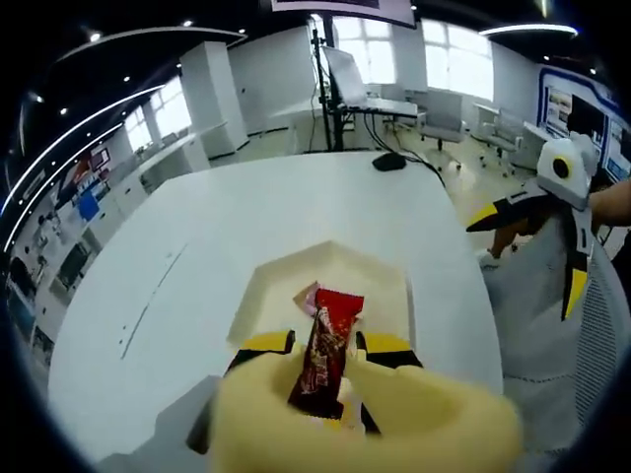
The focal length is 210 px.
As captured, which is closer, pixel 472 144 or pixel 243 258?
pixel 243 258

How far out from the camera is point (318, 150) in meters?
2.27

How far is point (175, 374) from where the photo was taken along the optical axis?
0.18 metres

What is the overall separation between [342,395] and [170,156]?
312.1 cm

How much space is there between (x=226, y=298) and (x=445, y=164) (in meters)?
2.62

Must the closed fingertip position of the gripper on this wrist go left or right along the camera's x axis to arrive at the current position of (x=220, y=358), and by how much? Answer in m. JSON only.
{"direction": "left", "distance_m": 0.130}

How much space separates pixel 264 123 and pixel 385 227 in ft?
15.21

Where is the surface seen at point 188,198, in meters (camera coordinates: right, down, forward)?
(-0.448, -0.138, 0.571)

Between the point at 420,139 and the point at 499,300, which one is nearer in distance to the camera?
the point at 499,300

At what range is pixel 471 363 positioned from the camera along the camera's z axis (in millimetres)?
162

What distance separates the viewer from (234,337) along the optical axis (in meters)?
0.20

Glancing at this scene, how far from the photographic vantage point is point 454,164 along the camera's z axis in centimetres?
213.4

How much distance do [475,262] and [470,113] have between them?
185.75 inches

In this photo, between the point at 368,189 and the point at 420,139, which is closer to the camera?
the point at 368,189

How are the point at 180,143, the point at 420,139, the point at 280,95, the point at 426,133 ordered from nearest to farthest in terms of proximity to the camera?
1. the point at 426,133
2. the point at 180,143
3. the point at 420,139
4. the point at 280,95

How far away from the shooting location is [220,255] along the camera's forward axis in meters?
0.35

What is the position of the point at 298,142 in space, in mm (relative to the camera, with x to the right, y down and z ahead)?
(-310, -1150, 2244)

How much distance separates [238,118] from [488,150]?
4.73 metres

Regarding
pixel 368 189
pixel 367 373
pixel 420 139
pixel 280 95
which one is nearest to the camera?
pixel 367 373

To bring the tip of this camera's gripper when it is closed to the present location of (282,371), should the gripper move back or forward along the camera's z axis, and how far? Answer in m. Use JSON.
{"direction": "back", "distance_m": 0.051}

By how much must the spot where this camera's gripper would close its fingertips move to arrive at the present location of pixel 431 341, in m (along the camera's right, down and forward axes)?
(0.125, 0.066, 0.072)

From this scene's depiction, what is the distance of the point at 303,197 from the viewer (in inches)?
17.77

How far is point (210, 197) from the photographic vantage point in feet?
1.76

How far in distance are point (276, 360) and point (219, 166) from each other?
145.51 inches

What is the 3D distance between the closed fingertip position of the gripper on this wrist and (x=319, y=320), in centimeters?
1.0

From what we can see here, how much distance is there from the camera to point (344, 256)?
0.933 ft

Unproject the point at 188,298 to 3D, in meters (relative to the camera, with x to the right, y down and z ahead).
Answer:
(-0.226, 0.096, 0.283)
